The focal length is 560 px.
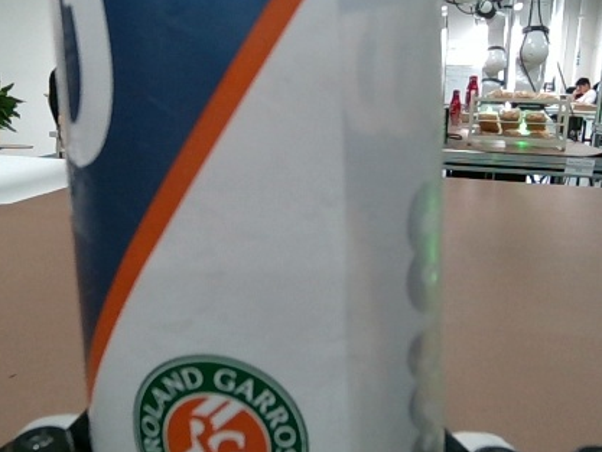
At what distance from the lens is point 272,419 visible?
0.302 ft

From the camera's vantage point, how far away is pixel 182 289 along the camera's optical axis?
0.089 metres

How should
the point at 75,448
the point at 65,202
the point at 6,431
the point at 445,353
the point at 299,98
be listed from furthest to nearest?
the point at 65,202, the point at 445,353, the point at 6,431, the point at 75,448, the point at 299,98

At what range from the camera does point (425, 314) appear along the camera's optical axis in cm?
10.1

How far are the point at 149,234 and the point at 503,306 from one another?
436 mm

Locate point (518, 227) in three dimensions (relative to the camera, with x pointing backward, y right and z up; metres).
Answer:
(-0.753, 0.293, -0.001)

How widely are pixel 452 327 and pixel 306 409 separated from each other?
0.361 m

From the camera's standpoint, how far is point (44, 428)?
0.389ft

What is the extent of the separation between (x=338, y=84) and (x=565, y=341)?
1.287ft

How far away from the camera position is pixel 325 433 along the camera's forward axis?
94 mm

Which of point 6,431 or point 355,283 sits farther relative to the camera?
point 6,431

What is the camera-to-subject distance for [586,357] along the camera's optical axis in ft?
1.270

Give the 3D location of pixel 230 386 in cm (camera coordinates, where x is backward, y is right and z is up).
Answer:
(-9.1, -1.1, -2.6)

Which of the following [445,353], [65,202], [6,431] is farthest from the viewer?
[65,202]

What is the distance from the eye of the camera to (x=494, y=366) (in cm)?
37.4

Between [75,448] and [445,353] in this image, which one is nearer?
[75,448]

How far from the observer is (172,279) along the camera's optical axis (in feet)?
0.291

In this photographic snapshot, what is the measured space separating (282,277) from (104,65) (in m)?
0.043

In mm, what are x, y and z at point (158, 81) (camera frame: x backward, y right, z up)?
(-82, -21, 21)

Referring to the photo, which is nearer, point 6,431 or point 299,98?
point 299,98

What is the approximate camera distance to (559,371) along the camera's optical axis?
1.207ft

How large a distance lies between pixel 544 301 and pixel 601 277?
108 mm
